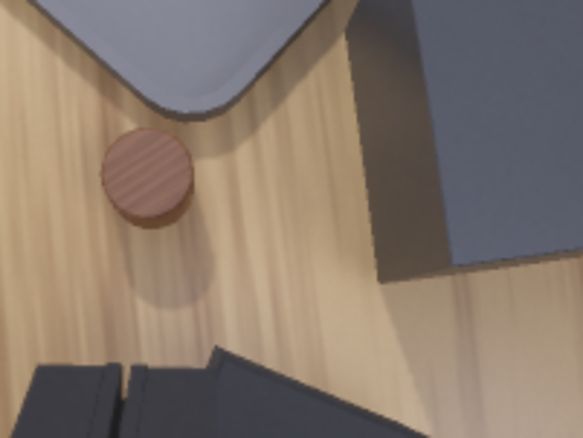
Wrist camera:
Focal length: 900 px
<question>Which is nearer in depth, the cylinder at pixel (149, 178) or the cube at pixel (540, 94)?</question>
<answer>The cube.</answer>
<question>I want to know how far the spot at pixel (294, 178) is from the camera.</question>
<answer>About 8.4 inches.</answer>
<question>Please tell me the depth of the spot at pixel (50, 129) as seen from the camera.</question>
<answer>About 8.2 inches.</answer>
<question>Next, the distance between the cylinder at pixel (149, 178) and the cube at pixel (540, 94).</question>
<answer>About 3.3 inches.</answer>
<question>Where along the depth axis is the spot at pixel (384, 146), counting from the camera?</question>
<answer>About 7.5 inches.</answer>
